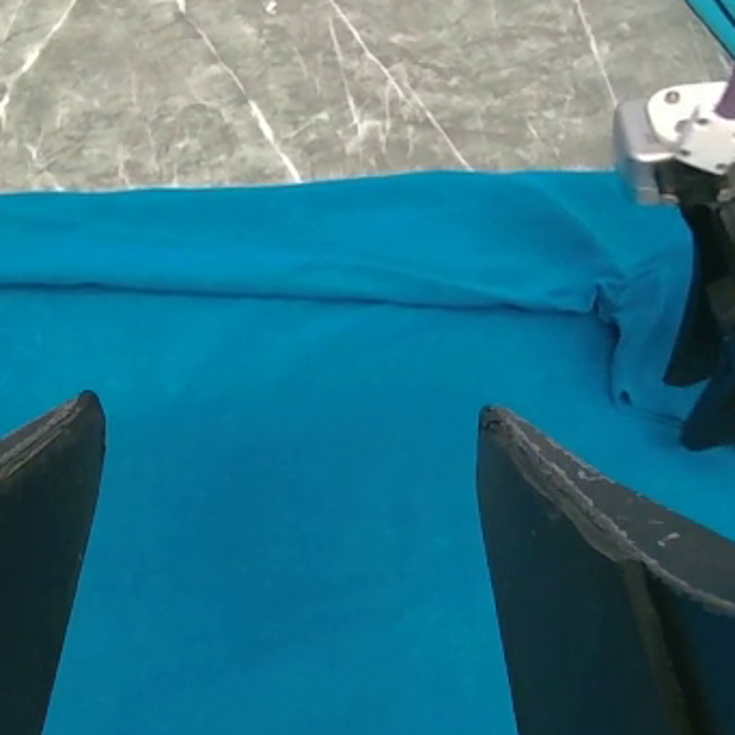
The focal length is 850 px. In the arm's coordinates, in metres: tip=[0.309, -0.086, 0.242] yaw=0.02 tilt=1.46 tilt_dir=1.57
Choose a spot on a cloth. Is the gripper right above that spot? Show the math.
Cloth: at (283, 662)
Going straight down, the gripper lands at: (170, 668)
Offset right in the image ≈ 0.046 m
Offset up in the image ≈ 0.005 m
Image right, in the arm's axes = (cos(yaw), sin(yaw)) = (cos(0.02), sin(0.02)) = (1.000, 0.020)
Image up, in the arm's axes = (-sin(yaw), cos(yaw)) = (-0.020, 1.000)
Move = offset right * image right + offset up * image up = 0.046 * (1.000, 0.020) + 0.005 * (-0.020, 1.000) = (0.046, 0.006) m
Target = tip + move = (0.309, -0.086) + (0.046, 0.006) = (0.355, -0.080) m
Distance to move = sqrt(0.046^2 + 0.006^2) = 0.046 m
Lined up (within 0.02 m)? 0.046 >= 0.02, so no
